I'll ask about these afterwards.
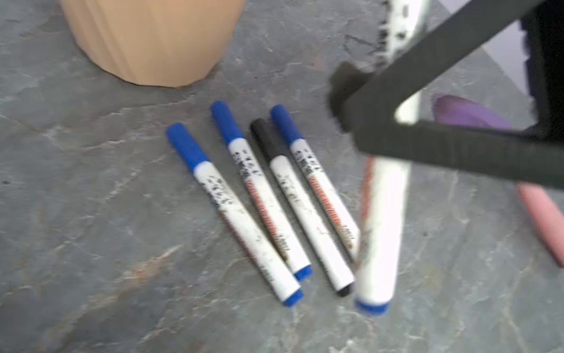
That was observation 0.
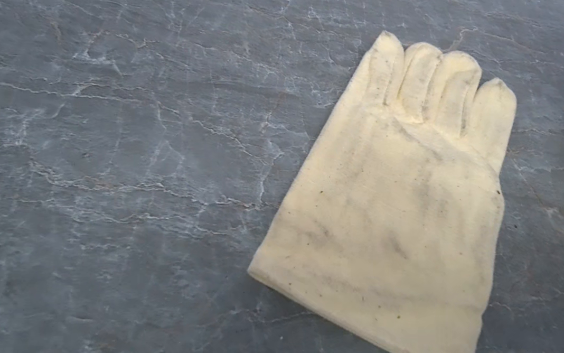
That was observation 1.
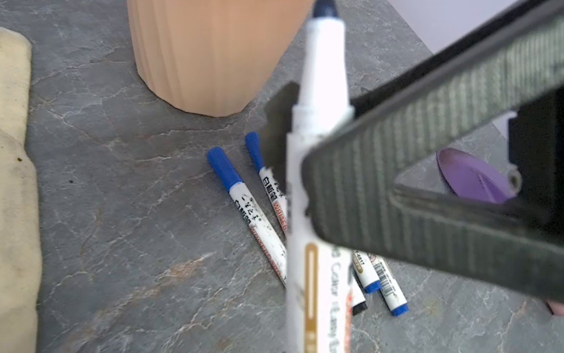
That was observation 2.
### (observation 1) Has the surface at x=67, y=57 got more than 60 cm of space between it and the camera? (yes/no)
No

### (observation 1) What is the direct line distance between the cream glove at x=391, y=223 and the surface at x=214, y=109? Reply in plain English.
Close to 14.1 cm.

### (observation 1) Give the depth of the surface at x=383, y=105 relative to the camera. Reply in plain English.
I'd say 26.6 cm.

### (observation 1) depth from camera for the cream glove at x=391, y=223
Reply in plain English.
Its depth is about 22.6 cm.

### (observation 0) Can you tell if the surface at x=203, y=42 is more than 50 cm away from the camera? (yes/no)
No

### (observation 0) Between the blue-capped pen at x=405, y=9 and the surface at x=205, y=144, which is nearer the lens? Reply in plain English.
The blue-capped pen at x=405, y=9, by the look of it.

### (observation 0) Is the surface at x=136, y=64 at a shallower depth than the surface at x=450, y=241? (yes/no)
Yes

